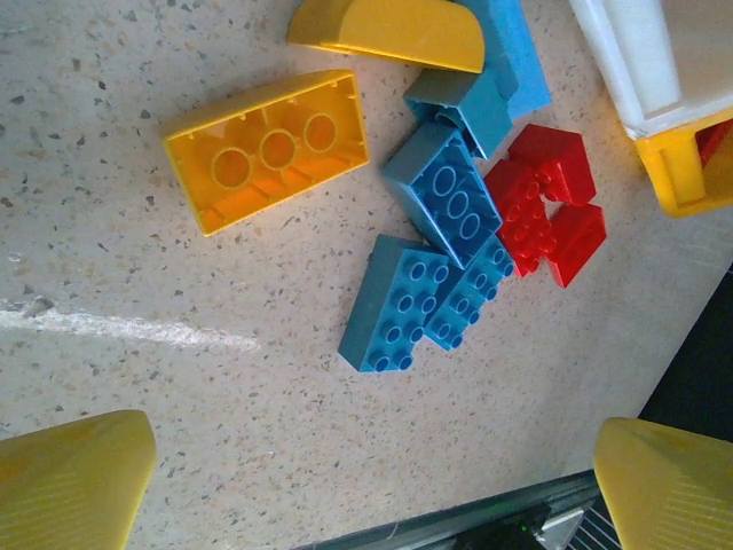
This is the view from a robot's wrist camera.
If every pixel's x is replaced by image width minus x, does the small orange-yellow hard-plastic lego brick at 258,148 then sit to the right or left of the yellow lego at 428,33?
Right.

Which has fewer pixel columns between it and the image's right edge: the small orange-yellow hard-plastic lego brick at 258,148 or the yellow lego at 428,33?
The yellow lego.

